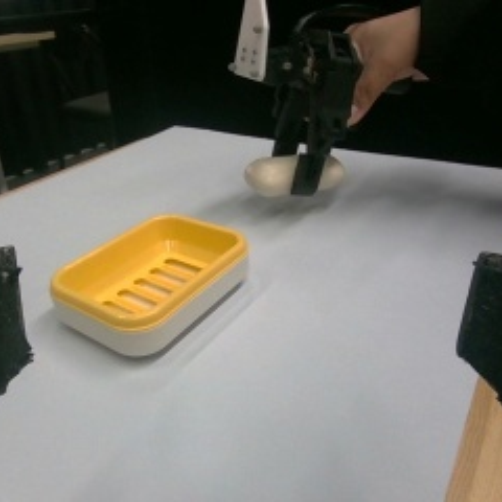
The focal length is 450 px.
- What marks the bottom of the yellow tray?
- It has a row of long, rounded slots.
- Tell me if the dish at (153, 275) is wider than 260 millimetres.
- No.
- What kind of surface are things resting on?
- A smooth, pale grey-blue tabletop
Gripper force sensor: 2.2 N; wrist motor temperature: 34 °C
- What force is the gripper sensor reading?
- The gripper force sensor reads 2.2 N.
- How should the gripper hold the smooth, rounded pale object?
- Grip it gently but firmly around its middle so it doesn't slip out.
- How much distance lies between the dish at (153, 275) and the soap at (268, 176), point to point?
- 145 millimetres.
